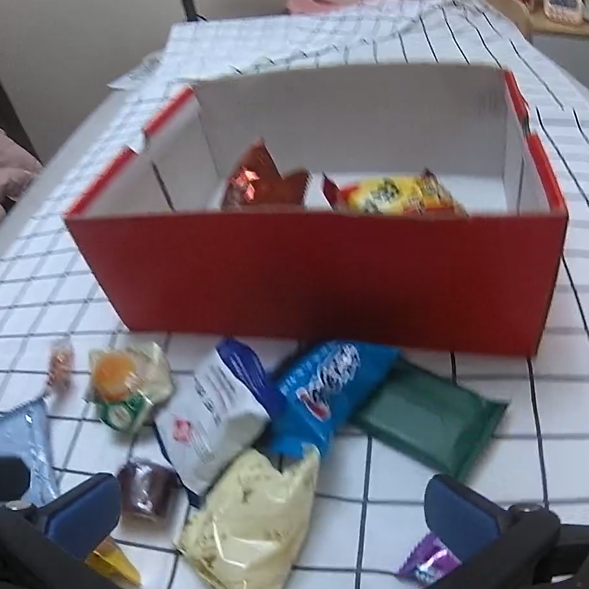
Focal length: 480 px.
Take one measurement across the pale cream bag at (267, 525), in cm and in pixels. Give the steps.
Physical size ~ 5.0 cm
Edges: (206, 498), (303, 541)
Size in pixels = sqrt((303 - 206)**2 + (541 - 498)**2) = 106 px
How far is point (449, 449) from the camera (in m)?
0.234
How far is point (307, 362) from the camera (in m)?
0.251
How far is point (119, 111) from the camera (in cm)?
70.9
